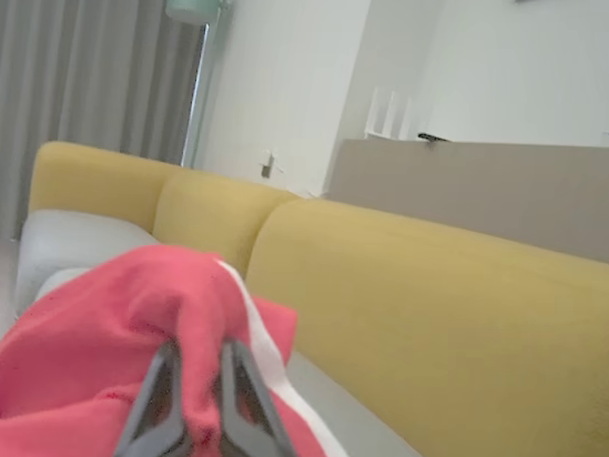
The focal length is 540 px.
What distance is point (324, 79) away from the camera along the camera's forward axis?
6.949 feet

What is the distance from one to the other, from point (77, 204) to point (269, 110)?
1.038 m

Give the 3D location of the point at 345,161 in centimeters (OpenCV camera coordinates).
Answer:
(12.8, -21.7, 192.3)

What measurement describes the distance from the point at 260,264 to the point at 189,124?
227.9 cm

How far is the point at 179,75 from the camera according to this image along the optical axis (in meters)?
3.581

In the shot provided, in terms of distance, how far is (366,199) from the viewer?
177.6 cm

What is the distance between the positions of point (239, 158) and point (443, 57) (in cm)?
108.6

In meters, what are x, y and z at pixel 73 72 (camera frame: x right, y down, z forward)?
(-1.398, -0.959, 3.269)

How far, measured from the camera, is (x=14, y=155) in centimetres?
315.4

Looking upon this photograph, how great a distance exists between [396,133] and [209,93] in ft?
5.578

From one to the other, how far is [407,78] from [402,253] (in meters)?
1.122

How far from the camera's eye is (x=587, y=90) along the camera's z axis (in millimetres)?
1531

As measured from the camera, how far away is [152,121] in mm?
3536

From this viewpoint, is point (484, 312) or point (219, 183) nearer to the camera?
point (484, 312)

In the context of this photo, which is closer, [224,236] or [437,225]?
[437,225]

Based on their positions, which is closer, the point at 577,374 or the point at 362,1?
the point at 577,374

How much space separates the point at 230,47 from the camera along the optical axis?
3.144m

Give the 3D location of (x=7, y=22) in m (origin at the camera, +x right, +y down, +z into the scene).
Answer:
(-1.711, -1.209, 3.064)

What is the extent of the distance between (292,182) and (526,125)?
844 millimetres

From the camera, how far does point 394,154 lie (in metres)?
1.706

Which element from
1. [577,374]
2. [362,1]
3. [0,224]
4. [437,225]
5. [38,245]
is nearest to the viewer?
[577,374]

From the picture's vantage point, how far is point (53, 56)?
10.508 feet

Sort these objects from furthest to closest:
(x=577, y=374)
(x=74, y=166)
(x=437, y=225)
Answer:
1. (x=74, y=166)
2. (x=437, y=225)
3. (x=577, y=374)
